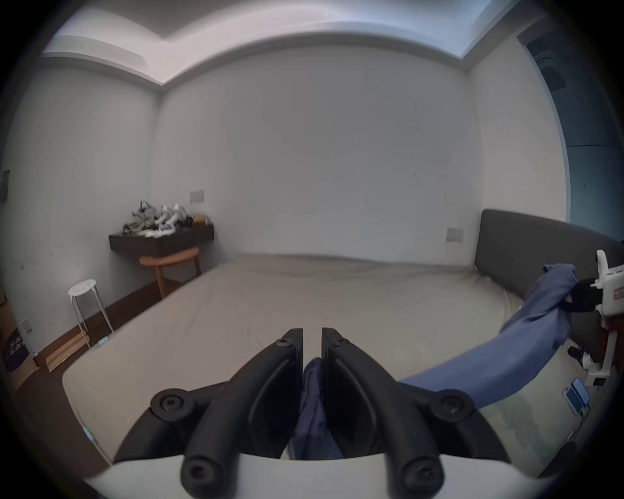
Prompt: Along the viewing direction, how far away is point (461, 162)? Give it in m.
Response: The distance between the lens and point (461, 162) is 1.03 metres.

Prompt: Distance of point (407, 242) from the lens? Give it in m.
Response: The estimated depth of point (407, 242) from the camera is 1.26 metres.

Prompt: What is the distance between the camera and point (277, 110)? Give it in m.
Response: In camera coordinates, point (277, 110) has a depth of 1.13 metres.

